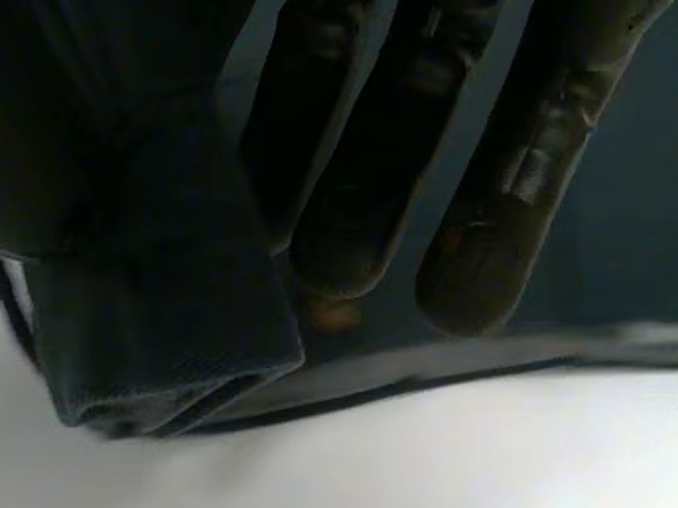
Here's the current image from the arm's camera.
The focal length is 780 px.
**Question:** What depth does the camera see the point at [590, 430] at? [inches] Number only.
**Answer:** 10.8

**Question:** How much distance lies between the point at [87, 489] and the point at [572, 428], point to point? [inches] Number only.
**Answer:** 6.4

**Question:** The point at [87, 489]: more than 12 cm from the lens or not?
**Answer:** yes

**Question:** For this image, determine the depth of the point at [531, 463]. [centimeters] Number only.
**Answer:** 26.5

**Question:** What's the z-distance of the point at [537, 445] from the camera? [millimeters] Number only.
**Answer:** 267

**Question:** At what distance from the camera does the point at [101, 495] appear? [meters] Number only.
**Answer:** 0.217

